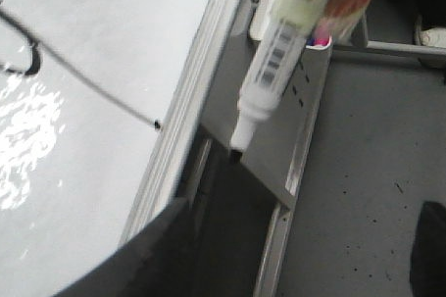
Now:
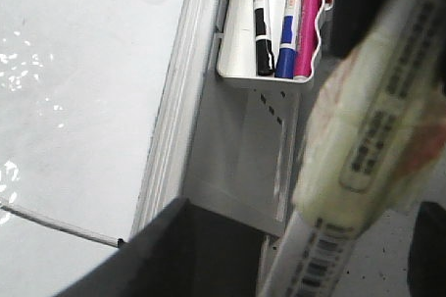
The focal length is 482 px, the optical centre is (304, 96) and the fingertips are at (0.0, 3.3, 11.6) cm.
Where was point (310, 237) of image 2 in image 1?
[275, 31]
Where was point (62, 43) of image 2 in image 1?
out of view
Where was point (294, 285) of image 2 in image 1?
[262, 68]
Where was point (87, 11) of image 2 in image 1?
out of view
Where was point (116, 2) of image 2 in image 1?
out of view
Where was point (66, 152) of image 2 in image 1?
[125, 45]
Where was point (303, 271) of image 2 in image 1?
[268, 57]
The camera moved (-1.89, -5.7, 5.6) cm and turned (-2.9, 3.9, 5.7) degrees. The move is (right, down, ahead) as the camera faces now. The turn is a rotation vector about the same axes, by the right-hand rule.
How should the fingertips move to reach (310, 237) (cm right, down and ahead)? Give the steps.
Same point in image 1: (275, 31)
Lens distortion: small
Without the rotation = (275, 31) rotated by (2.9, -3.9, -5.7) degrees = (234, 10)
Disparity in y = 10 - 237 = -227 px
Pixels from centre = 10 - 96 = -86 px
Depth = (focal length * move down - pixels from centre * move ahead) / disparity = (482 * (-5.7) - (-86) * 5.6) / (-227) = (-2747.4 - (-481.6)) / (-227) = -2265.8 / (-227) = 10.0 cm
Right of the camera = (x - centre x) * depth / focal length = (310 - 304) * 10.0 / 482 = 0.1 cm
Down from the camera = (y - centre y) * depth / focal length = (237 - 96) * 10.0 / 482 = 2.9 cm
From the fingertips = (right, down, depth) - fingertips = (0.1, 2.9, 10.0) - (0.0, 3.3, 11.6) = (0.1, -0.4, -1.6) cm
Between the fingers? yes
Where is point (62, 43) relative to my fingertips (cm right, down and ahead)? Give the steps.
Same point in image 1: out of view, so can't triangulate
Depth ~ 22.4 cm
Right of the camera ~ -11.1 cm
Down from the camera ~ -2.5 cm
From the fingertips = (right, down, depth) - fingertips = (-11.1, -2.5, 22.4) - (0.0, 3.3, 11.6) = (-11.1, -5.8, 10.8) cm
Between the fingers? no
